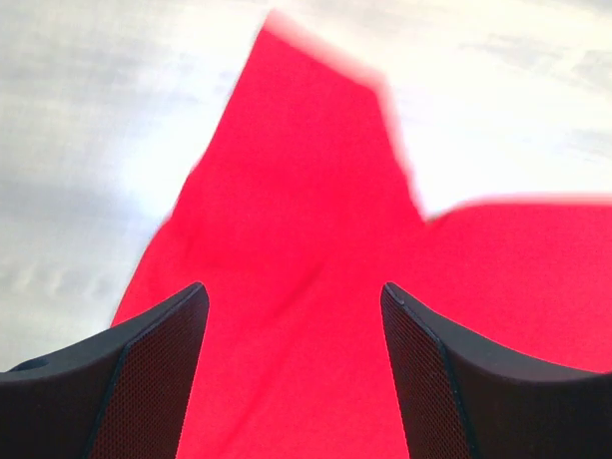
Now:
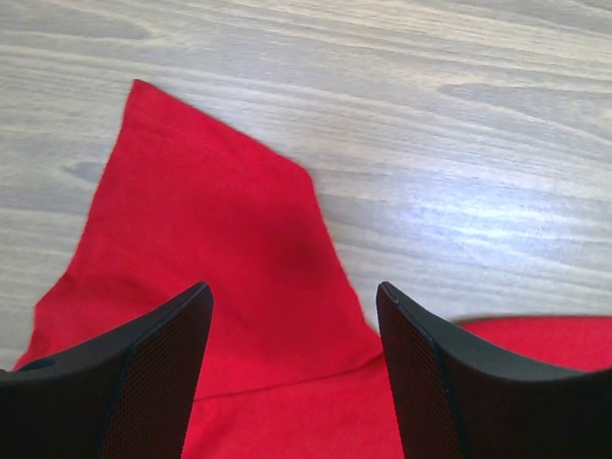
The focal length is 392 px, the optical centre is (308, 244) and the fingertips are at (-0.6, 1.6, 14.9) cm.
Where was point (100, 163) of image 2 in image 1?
[228, 89]
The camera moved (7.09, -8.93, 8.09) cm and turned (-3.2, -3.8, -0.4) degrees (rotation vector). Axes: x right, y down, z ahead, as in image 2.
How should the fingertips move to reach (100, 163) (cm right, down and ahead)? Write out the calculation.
Match in image 1: (228, 89)
Lens distortion: small
Without the rotation = (228, 89) rotated by (3.2, 3.8, 0.4) degrees = (254, 65)
Disparity in x = 254 - 100 = 154 px
Pixels from centre = 254 - 308 = -54 px
Depth = (focal length * move right - pixels from centre * move ahead) / disparity = (392 * 7.09 - (-54) * 8.09) / 154 = (2779.28 - (-436.86)) / 154 = 3216.14 / 154 = 20.9 cm
Right of the camera = (x - centre x) * depth / focal length = (100 - 308) * 20.9 / 392 = -11.1 cm
Down from the camera = (y - centre y) * depth / focal length = (163 - 244) * 20.9 / 392 = -4.3 cm
From the fingertips = (right, down, depth) - fingertips = (-11.1, -4.3, 20.9) - (-0.6, 1.6, 14.9) = (-10.5, -5.9, 6.0) cm
Between the fingers? no
